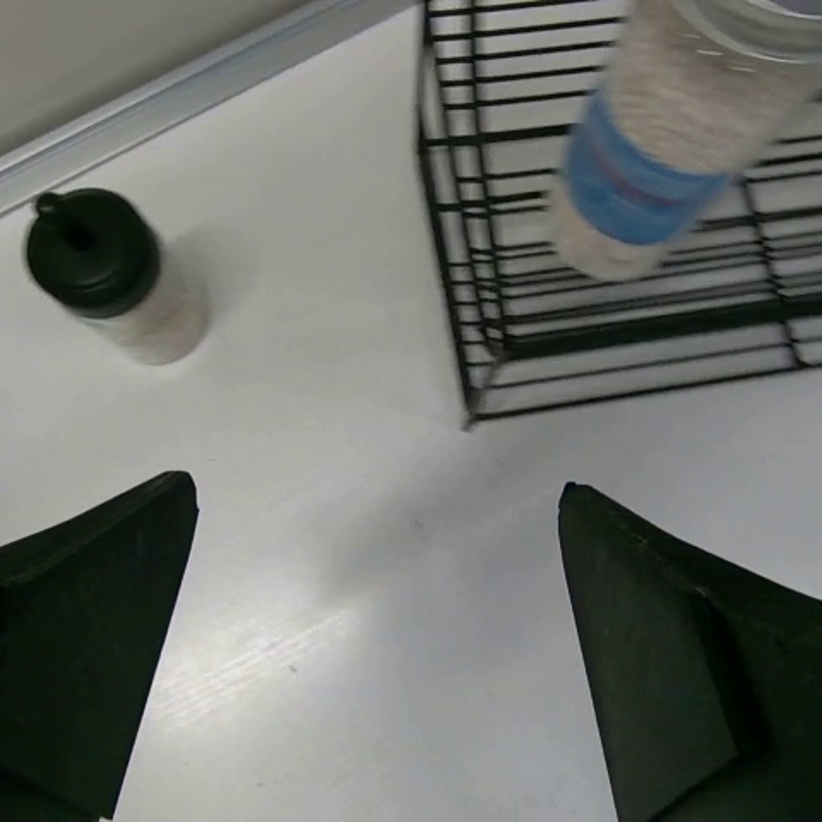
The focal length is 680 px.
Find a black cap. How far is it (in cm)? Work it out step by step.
Location: (95, 256)
Opposite edges: (26, 253), (158, 253)
Size in pixels = 158 − 26 = 132 px
Actual size ≈ 6.1 cm
Depth = focal length × actual size ÷ size in pixels = 680 × 6.1 ÷ 132 = 31.4 cm
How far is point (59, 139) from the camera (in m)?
0.465
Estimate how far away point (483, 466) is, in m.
0.418
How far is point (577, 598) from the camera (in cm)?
13.3
